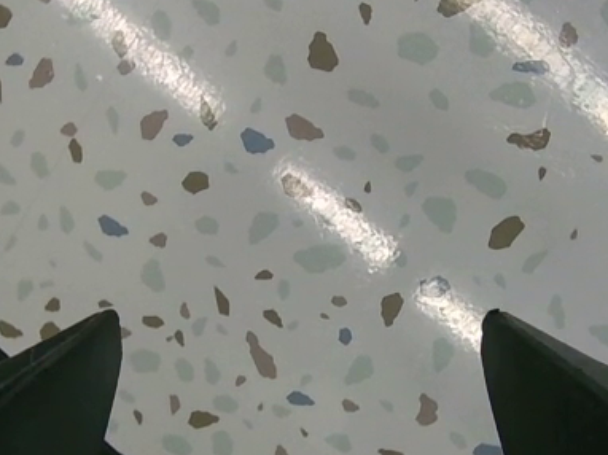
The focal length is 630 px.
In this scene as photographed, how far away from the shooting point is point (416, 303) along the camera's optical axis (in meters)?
0.33

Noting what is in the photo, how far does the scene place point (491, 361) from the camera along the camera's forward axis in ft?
0.47

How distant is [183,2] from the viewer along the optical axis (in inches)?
12.90

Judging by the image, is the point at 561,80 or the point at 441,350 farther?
the point at 441,350

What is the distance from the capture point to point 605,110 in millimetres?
291

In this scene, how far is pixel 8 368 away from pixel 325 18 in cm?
25.1

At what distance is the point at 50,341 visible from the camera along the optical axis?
0.397ft

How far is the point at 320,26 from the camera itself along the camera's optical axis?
314 millimetres

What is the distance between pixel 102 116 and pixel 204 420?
190mm

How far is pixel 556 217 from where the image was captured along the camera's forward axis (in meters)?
0.31

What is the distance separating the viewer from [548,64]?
0.29 m

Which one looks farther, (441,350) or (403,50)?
(441,350)

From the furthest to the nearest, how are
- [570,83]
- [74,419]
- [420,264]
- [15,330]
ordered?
[15,330]
[420,264]
[570,83]
[74,419]

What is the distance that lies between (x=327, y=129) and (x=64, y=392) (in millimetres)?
232

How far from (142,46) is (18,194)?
0.12 m

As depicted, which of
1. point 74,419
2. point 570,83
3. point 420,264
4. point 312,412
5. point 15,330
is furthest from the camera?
point 15,330

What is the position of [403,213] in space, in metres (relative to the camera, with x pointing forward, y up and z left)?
(0.324, 0.007, -0.051)

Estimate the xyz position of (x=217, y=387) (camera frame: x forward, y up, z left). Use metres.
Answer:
(0.373, -0.096, 0.052)

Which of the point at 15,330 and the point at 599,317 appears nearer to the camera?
the point at 599,317

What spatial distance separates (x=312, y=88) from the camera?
321 millimetres

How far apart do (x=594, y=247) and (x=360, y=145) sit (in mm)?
126

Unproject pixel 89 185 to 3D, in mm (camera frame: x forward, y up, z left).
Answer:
(364, 24, 124)

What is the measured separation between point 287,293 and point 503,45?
0.553 ft
